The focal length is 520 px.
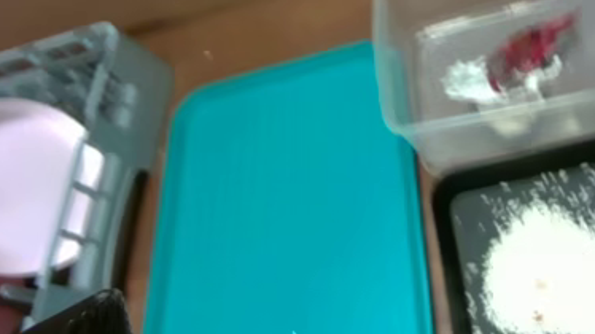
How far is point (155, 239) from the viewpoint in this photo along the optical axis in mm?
634

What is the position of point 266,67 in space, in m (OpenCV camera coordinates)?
(-0.037, -0.128, 0.667)

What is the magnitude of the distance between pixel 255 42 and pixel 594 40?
0.419 metres

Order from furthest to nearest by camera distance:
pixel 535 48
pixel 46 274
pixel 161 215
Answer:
pixel 161 215 > pixel 46 274 > pixel 535 48

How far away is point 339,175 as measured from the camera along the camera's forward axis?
54.9 cm

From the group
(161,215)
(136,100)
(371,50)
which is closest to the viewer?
(371,50)

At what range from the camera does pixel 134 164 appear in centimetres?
65.6

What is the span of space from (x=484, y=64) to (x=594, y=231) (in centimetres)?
17.6

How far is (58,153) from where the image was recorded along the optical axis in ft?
2.079

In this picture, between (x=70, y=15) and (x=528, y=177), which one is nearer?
(x=528, y=177)

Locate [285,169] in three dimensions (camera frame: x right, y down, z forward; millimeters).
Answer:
(-11, 2, 585)

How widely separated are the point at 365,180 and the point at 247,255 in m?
0.147

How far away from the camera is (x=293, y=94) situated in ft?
2.045

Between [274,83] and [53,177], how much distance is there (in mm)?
269

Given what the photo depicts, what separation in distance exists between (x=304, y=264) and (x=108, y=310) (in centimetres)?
43.9

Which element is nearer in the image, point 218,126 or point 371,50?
point 371,50

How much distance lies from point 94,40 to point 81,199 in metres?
0.224

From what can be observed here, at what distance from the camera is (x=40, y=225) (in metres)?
0.597

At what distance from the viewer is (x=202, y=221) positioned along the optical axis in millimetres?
609

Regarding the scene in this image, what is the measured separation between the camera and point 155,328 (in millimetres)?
574

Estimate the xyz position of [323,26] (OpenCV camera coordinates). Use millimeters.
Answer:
(35, -180, 652)

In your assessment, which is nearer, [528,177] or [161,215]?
[528,177]

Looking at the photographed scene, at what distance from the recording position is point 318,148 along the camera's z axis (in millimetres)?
575
